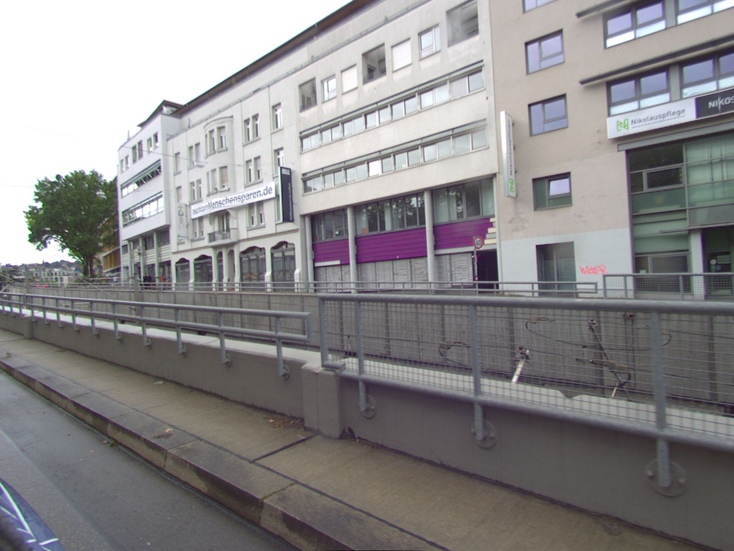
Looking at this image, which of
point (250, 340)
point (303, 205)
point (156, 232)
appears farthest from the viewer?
point (156, 232)

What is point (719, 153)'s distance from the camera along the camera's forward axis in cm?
1824

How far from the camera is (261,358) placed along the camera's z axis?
18.4 m

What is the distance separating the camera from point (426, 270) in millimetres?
27736

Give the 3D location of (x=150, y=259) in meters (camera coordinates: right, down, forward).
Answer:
(-25.50, -1.82, 54.26)

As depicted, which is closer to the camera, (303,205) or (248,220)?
(303,205)

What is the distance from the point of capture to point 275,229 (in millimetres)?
36093

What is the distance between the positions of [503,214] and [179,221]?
3321 centimetres

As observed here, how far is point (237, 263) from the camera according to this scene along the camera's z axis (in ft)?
129

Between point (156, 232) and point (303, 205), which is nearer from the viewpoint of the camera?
point (303, 205)

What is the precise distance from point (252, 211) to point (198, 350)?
18888 mm

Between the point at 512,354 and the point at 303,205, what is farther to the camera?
the point at 303,205

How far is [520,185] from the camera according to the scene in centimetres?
2285

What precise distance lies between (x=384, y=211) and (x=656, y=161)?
18336 mm

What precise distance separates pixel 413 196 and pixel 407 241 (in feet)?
9.07

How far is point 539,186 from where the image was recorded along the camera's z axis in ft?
73.7

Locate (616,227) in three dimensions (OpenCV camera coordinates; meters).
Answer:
(11.08, -2.08, 20.14)

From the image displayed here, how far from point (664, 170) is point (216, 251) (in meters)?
34.8

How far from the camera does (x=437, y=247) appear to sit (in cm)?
2702

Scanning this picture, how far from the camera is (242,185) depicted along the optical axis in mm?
38788

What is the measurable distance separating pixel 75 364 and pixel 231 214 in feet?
110

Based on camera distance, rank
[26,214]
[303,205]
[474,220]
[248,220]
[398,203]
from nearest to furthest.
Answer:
1. [474,220]
2. [398,203]
3. [303,205]
4. [248,220]
5. [26,214]

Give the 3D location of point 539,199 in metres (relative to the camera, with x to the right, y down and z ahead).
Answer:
(8.50, -3.66, 22.40)
